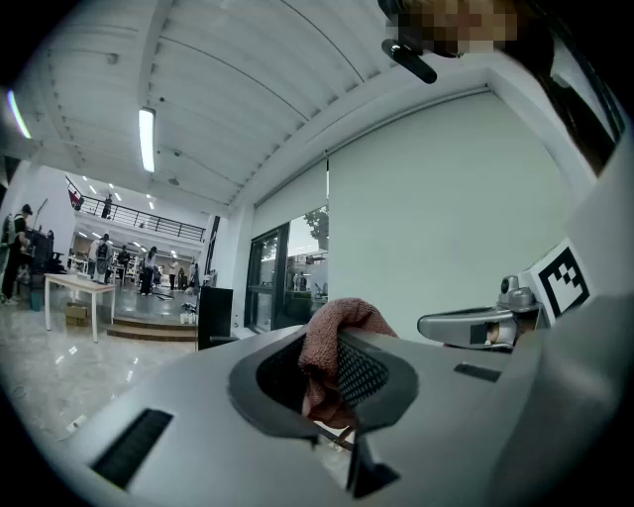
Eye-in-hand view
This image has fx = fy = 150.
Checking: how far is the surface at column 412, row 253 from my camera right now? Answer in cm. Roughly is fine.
81 cm
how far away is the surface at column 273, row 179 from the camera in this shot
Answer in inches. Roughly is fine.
81 in
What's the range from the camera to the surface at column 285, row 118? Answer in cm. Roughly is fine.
138 cm
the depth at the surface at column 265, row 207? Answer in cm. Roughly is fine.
239 cm
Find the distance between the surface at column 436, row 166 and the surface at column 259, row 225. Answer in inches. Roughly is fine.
97 in
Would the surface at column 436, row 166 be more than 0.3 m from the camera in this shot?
Yes
